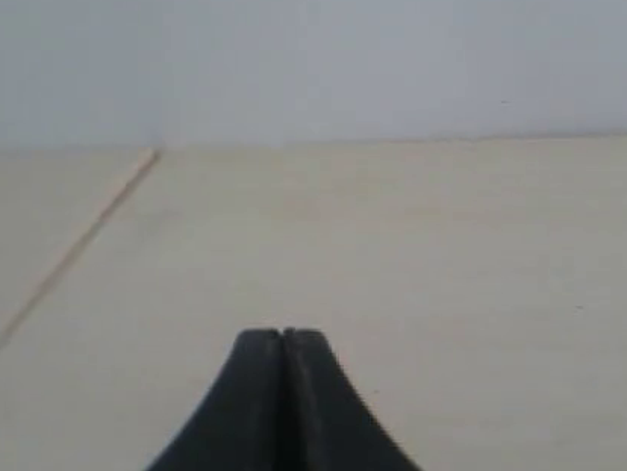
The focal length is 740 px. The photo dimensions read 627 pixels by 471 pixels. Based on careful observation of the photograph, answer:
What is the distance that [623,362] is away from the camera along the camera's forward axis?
1.361ft

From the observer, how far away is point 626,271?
485mm

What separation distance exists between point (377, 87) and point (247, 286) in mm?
254

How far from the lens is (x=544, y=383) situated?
41.0 centimetres

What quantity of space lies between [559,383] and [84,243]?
1.281 feet

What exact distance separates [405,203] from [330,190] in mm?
71

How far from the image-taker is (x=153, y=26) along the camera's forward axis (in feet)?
2.249

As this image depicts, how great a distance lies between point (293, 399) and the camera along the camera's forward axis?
9.6 cm

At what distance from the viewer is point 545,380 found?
1.351 feet

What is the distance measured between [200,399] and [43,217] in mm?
312

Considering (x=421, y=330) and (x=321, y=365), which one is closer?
(x=321, y=365)

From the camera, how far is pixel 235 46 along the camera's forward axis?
0.682m

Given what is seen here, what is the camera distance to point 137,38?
2.281 ft

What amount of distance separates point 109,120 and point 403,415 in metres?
0.483

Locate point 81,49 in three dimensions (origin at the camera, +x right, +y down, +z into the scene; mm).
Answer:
(-228, -182, 713)

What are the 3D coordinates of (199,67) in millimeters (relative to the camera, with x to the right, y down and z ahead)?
(-110, -161, 701)

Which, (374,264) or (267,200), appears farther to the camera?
(267,200)

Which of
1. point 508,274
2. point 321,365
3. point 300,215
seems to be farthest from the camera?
point 300,215

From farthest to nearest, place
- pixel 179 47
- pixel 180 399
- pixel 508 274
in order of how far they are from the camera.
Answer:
pixel 179 47
pixel 508 274
pixel 180 399

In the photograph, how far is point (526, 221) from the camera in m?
0.554

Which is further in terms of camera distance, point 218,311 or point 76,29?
point 76,29

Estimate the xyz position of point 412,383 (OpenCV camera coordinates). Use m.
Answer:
(0.055, 0.082, 0.424)

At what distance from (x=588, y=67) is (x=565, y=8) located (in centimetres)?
5.6
